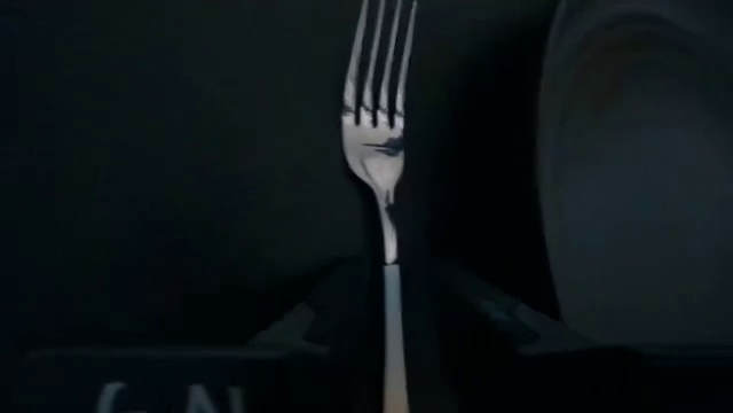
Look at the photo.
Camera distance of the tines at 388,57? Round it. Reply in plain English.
Estimated at 13 cm.
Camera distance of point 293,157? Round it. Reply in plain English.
Estimated at 11 cm.
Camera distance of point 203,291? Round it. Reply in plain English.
Estimated at 10 cm.
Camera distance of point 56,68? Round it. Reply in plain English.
Estimated at 9 cm.
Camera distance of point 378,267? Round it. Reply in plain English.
Estimated at 11 cm.
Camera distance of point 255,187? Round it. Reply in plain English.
Estimated at 10 cm.
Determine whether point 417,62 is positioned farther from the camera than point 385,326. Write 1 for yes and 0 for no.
1
